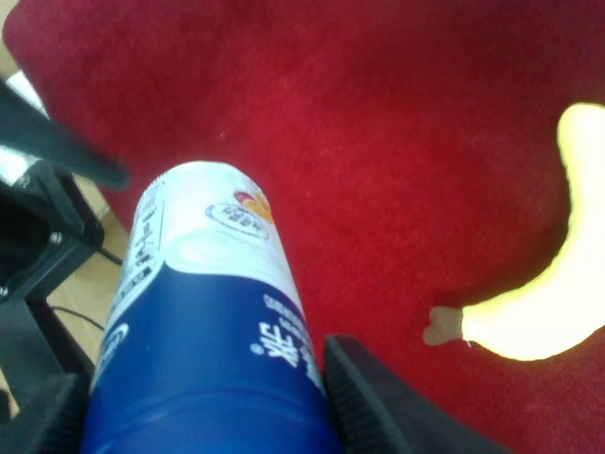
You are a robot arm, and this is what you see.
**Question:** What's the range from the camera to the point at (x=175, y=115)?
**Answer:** Somewhere near 56.8 cm.

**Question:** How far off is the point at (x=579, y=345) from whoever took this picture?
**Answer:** That's 38.3 cm.

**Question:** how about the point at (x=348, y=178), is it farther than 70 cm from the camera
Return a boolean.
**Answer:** false

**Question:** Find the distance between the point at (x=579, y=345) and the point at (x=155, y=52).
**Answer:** I get 47.2 cm.

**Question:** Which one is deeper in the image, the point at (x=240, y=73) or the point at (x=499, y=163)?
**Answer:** The point at (x=240, y=73) is more distant.

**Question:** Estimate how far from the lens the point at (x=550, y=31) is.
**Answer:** About 42.1 cm from the camera.

